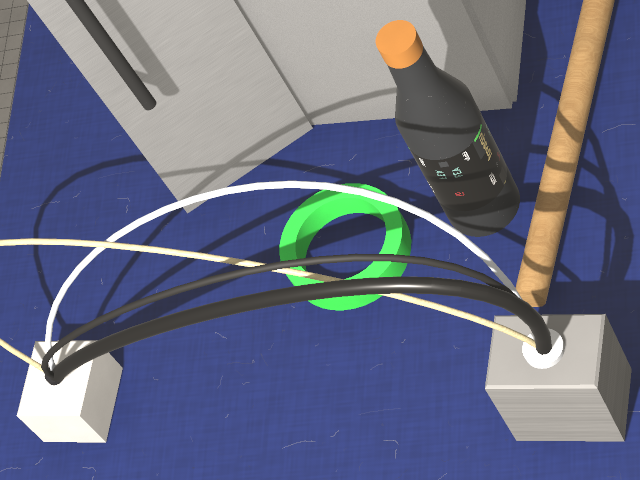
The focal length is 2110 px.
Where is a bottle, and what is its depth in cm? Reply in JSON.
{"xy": [448, 136], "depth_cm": 154.1}
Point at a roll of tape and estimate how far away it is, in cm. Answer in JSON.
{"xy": [330, 210], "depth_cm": 170.1}
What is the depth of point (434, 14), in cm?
160.8
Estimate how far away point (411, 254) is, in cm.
166.9
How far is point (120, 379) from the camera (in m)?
1.70
